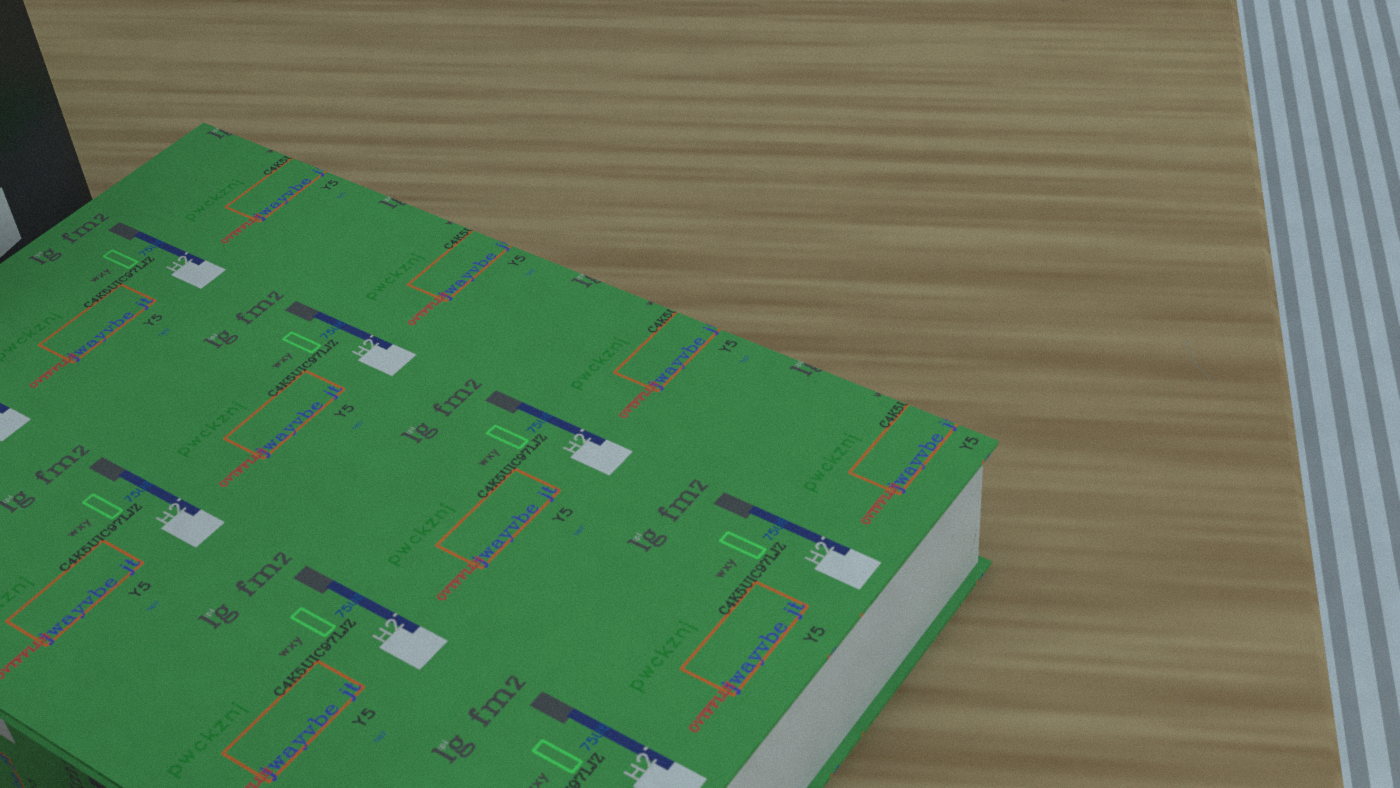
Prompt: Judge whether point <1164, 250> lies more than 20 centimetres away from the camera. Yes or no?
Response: Yes.

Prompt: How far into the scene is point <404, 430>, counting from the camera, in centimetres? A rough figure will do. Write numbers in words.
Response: Thirty-four centimetres.

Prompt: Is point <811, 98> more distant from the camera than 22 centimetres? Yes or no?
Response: Yes.

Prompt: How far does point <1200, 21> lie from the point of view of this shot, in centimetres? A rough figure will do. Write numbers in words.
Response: Forty-eight centimetres.

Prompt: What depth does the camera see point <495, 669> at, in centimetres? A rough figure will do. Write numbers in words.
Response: Thirty centimetres.

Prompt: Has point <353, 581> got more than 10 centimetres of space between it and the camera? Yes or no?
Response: Yes.

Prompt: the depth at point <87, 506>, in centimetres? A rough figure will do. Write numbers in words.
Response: Thirty-three centimetres.

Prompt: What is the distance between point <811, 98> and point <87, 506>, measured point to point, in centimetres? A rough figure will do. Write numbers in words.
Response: Twenty-one centimetres.

